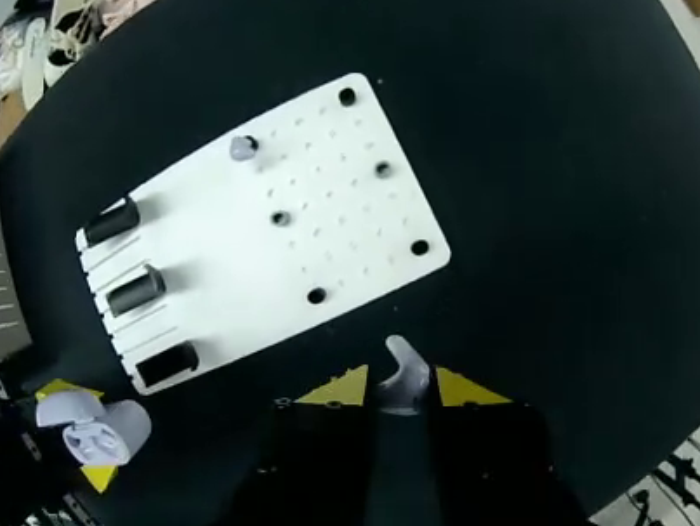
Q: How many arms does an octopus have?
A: Eight arms
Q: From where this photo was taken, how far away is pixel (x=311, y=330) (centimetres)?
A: 27.4 centimetres
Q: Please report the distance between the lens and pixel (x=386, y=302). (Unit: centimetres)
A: 26.9 centimetres
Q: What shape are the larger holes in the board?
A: Round
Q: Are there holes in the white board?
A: Yes, several holes
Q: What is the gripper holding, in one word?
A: Earbud
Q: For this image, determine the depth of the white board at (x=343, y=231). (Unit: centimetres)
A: 25.8 centimetres
